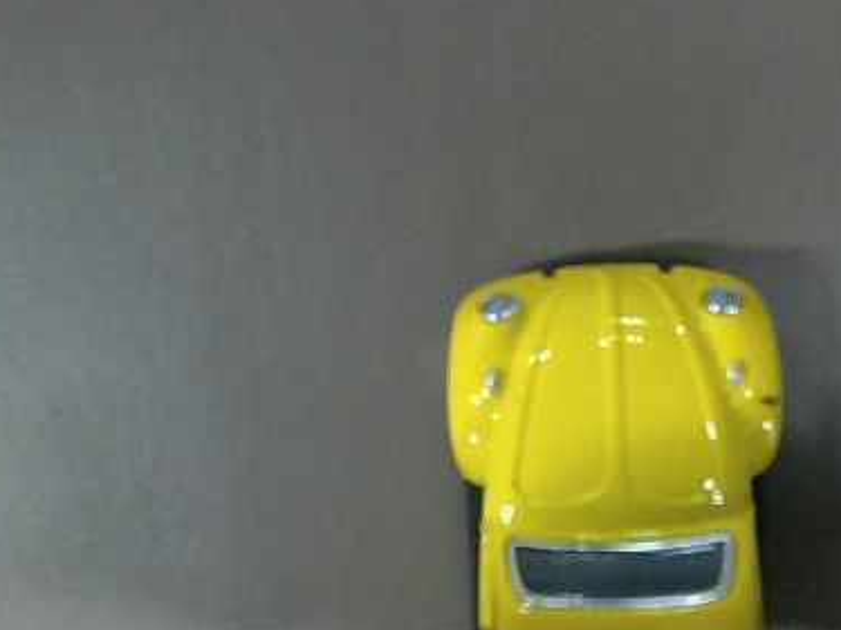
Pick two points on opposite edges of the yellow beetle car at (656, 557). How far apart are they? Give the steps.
True size ≈ 3.8 cm
Endpoints: (478, 557), (759, 557)
Size in the image = 759 − 478 = 281 px
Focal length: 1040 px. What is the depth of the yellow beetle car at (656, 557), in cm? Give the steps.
Distance = focal length × true size ÷ size in the image = 1040 × 3.8 ÷ 281 = 14.1 cm
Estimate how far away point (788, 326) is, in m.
0.17
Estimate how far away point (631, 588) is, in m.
0.14
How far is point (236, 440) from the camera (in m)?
0.17
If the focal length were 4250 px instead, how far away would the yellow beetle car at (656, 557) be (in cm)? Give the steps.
Distance = focal length × true size ÷ size in the image = 4250 × 3.8 ÷ 281 = 57.5 cm
